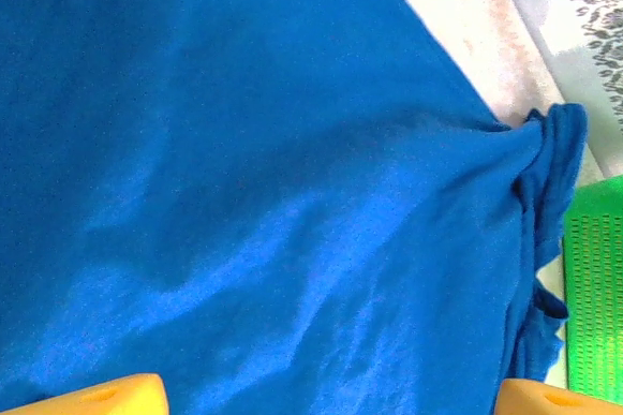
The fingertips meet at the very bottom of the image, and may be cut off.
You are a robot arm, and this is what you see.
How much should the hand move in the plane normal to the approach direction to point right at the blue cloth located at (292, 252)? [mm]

Move 21 millimetres left and 31 millimetres down.

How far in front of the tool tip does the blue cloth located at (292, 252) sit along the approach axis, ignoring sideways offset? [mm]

Estimated 133 millimetres.

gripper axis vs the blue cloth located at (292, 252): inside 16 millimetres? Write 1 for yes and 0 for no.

0

